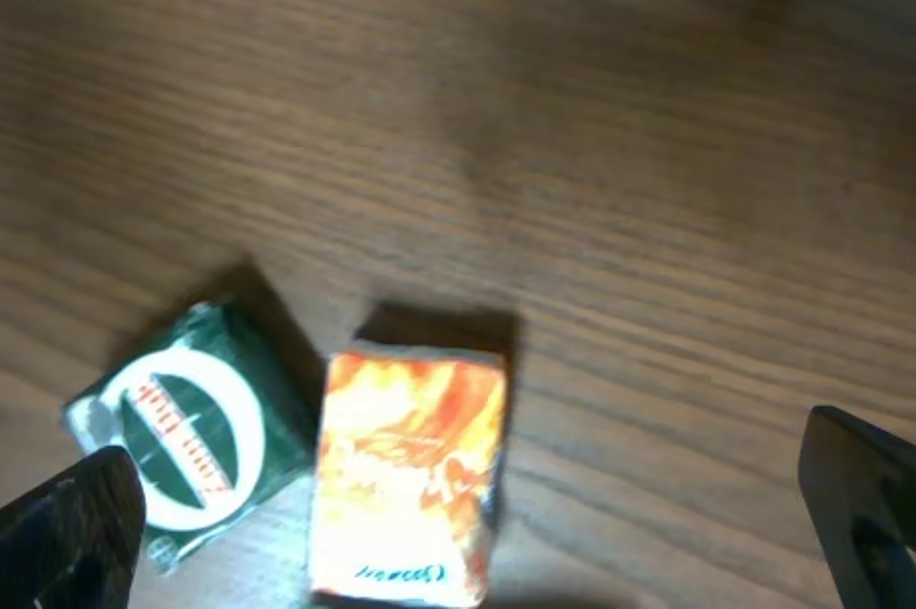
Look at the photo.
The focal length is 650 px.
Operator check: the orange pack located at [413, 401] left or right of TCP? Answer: Left!
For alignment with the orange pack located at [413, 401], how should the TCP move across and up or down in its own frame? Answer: Go 1.1 cm to the left and 4.8 cm down.
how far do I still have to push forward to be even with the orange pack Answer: About 8.1 cm along the axis.
